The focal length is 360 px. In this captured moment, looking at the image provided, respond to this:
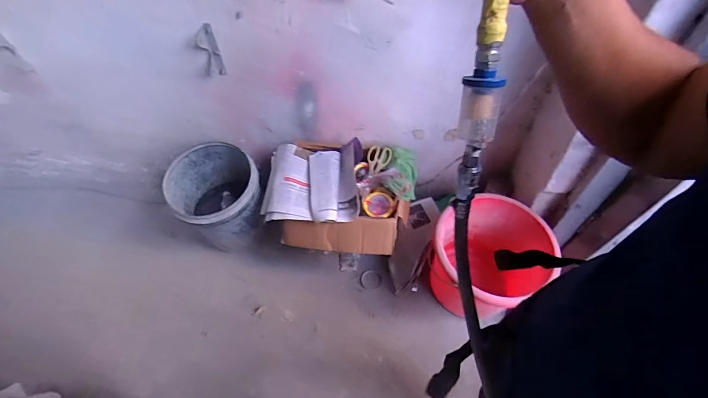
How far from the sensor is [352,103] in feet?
3.99

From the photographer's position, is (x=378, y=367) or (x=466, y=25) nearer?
(x=466, y=25)

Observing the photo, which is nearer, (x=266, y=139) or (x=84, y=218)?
(x=266, y=139)

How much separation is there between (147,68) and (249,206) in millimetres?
570

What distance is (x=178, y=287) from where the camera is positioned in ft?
4.58

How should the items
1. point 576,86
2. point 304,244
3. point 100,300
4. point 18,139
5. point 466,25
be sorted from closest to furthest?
point 576,86
point 466,25
point 304,244
point 100,300
point 18,139

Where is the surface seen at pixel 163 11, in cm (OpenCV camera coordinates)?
(-54.9, -54.0, 103.0)

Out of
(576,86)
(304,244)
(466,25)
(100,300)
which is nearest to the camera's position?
(576,86)

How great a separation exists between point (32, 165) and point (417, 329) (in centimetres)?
192.2

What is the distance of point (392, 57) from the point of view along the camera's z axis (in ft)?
3.51

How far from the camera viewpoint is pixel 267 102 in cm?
124.6

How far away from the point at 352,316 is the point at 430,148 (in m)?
0.70

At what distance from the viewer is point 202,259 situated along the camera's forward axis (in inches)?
57.24

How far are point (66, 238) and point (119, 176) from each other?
1.156ft

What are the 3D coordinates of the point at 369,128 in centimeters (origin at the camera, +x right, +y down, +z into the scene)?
(5.7, -25.9, 131.2)

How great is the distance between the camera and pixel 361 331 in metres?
1.32

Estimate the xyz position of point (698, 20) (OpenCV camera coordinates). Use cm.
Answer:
(64.7, -33.5, 67.2)

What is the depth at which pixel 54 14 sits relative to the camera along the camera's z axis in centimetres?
106.4

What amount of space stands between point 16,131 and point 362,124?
4.877 feet

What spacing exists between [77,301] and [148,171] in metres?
0.62

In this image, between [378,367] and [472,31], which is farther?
[378,367]

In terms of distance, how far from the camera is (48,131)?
1517 mm

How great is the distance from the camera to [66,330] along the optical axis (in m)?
1.31
